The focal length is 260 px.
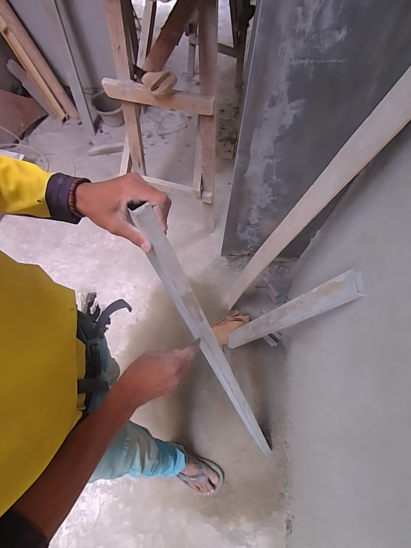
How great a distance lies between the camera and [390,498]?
1.635ft

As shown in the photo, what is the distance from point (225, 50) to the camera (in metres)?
2.054

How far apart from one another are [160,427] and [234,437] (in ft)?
1.076

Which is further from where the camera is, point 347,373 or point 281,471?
point 281,471

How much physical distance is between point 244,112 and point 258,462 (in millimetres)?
1283

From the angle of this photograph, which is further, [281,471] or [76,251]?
[76,251]

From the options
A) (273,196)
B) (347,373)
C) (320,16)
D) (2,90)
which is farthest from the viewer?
(2,90)

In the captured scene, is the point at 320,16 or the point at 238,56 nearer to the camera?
the point at 320,16

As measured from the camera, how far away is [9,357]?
286 mm

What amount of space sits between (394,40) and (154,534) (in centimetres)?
163.4

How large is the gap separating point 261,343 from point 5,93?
224.6cm

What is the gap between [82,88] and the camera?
1.837 metres

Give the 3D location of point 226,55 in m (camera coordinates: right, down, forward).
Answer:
(0.167, -1.769, 2.104)

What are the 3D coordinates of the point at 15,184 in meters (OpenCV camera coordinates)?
(-0.250, -0.117, 0.341)

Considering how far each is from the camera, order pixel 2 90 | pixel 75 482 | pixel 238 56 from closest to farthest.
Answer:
pixel 75 482 → pixel 2 90 → pixel 238 56

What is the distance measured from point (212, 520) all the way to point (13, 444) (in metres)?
1.092

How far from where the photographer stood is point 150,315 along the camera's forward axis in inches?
53.81

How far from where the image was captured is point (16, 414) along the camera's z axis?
281mm

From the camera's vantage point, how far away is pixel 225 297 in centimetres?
138.7

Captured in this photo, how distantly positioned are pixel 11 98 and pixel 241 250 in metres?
1.882

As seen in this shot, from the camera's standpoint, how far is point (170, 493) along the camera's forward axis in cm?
104.1

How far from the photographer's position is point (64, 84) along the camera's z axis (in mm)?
1827

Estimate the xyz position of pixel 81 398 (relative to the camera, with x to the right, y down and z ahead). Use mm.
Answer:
(-208, 210, 435)
